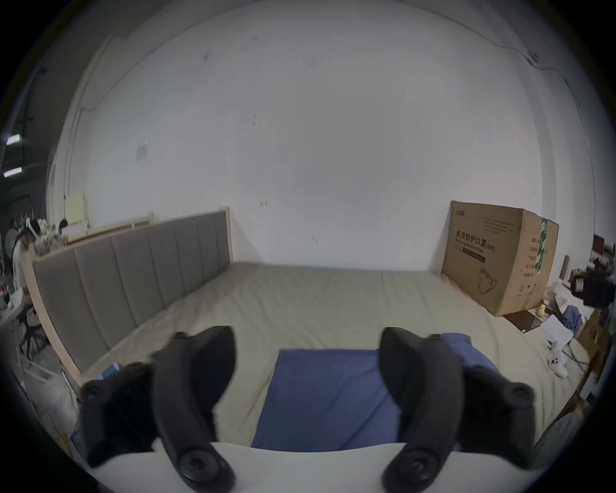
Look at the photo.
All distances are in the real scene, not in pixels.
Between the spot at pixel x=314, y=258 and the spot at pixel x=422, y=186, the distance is 33.3 inches.
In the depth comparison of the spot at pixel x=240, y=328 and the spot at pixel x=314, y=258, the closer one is the spot at pixel x=240, y=328.
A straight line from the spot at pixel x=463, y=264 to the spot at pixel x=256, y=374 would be 46.0 inches long.
